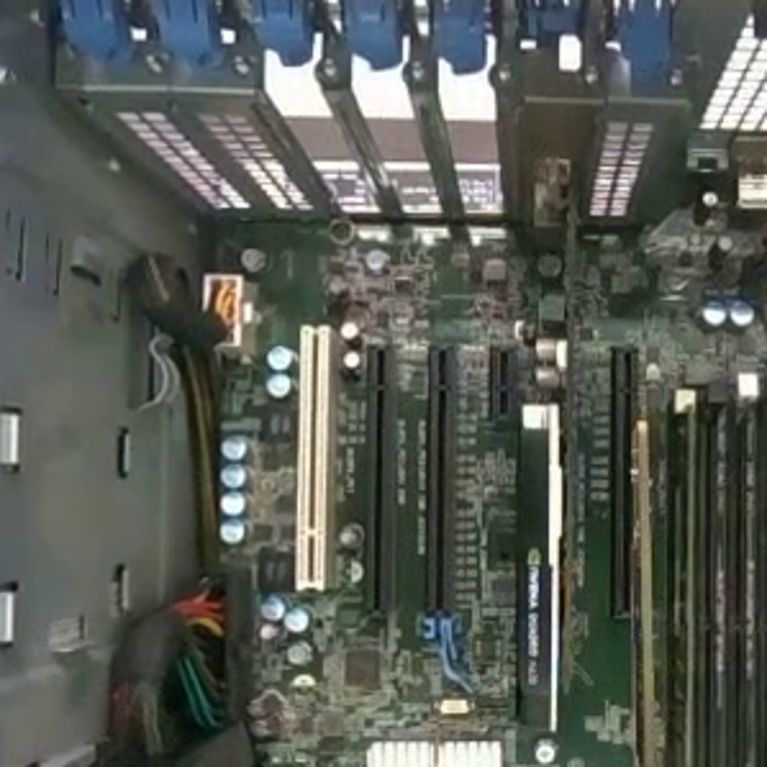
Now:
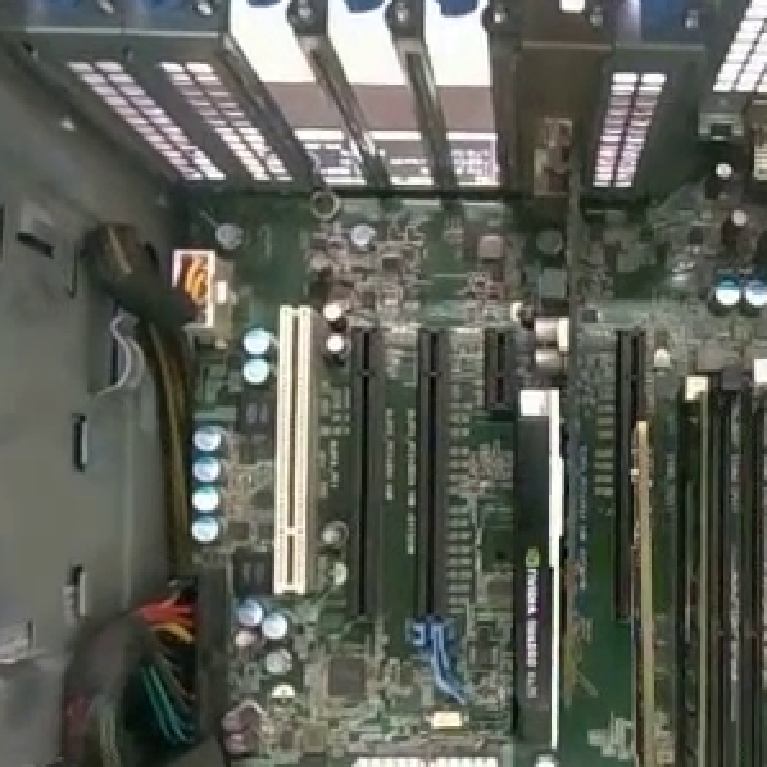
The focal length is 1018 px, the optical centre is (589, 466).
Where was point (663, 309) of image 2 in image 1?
[654, 327]
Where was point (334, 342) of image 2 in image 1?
[351, 358]
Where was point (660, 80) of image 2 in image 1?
[648, 129]
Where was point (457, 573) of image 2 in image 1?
[464, 571]
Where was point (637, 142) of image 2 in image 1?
[629, 178]
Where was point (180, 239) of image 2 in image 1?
[208, 263]
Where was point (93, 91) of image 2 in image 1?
[137, 136]
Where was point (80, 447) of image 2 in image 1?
[123, 457]
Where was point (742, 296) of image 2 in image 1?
[727, 316]
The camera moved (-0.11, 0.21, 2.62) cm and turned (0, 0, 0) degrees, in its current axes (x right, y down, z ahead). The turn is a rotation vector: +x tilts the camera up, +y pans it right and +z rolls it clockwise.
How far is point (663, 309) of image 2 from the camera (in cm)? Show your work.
Match in image 1: (654, 327)
Lens distortion: small
Corrected for the turn = (654, 327) rotated by (0, 0, 0) degrees = (654, 327)
Shift in y = 327 - 309 = 18 px
Pixels from centre = 327 - 466 = -139 px
Depth = (focal length * move down - pixels from centre * move ahead) / shift = (1018 * 0.21 - (-139) * 2.62) / 18 = (213.78 - (-364.18)) / 18 = 577.96 / 18 = 32.1 cm
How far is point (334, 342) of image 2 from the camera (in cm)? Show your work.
Match in image 1: (351, 358)
Lens distortion: small
Corrected for the turn = (351, 358) rotated by (0, 0, 0) degrees = (351, 358)
Shift in x = 351 - 334 = 17 px
Pixels from centre = 351 - 589 = -238 px
Depth = (focal length * move right - pixels from centre * move ahead) / shift = (1018 * (-0.11) - (-238) * 2.62) / 17 = (-111.98 - (-623.56)) / 17 = 511.58 / 17 = 30.1 cm
